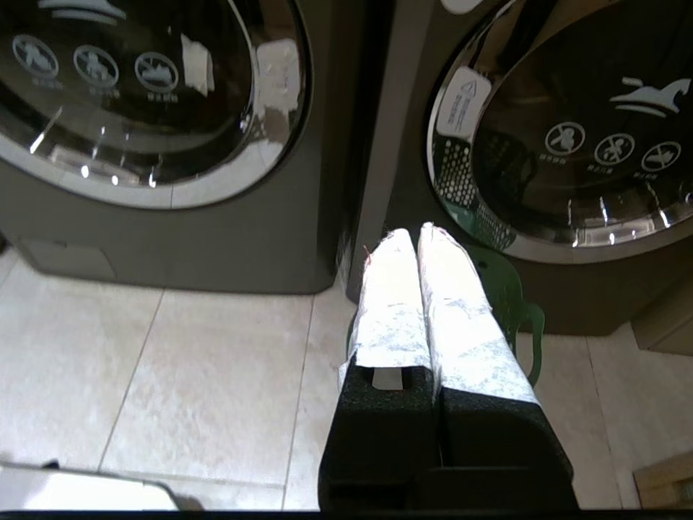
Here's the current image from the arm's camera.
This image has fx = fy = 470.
What's the camera's distance to the point at column 86, row 50? I need it in centimeters.
61 cm.
What's the distance to the point at column 234, row 344 from the camera position? I need it in centimeters.
102 cm.
Which object, the point at column 265, row 260 or the point at column 162, row 176, has more distance to the camera?
The point at column 265, row 260.
Kindly provide the distance between the point at column 162, row 176 and the point at column 257, row 495. I need it in centimeters.
58 cm.
How far does the point at column 257, row 495 lie from the point of view of this shot? I need it in centimeters.
85 cm.
